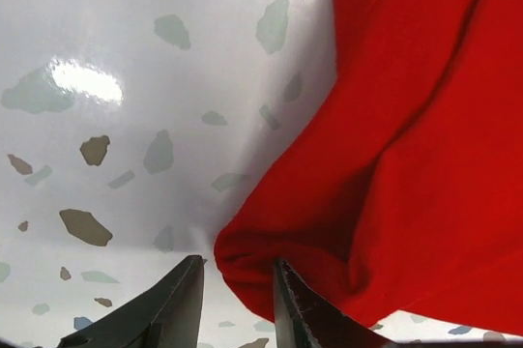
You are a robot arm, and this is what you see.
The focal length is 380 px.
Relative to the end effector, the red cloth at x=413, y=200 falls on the right.
